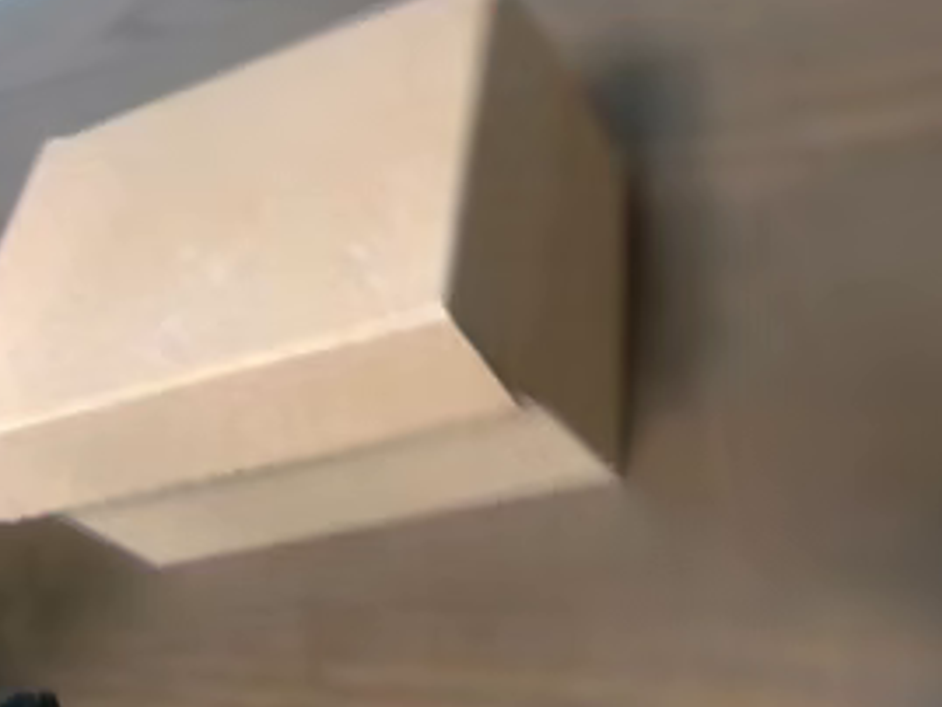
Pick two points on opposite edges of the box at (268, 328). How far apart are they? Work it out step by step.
Real size ≈ 15.6 cm
Edge pixels: (223, 77), (306, 532)
Apparent size = √((306 − 223)² + (532 − 77)²) = 463 px
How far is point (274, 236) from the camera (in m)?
0.321
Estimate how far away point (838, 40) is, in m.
0.409
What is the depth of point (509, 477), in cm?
35.5
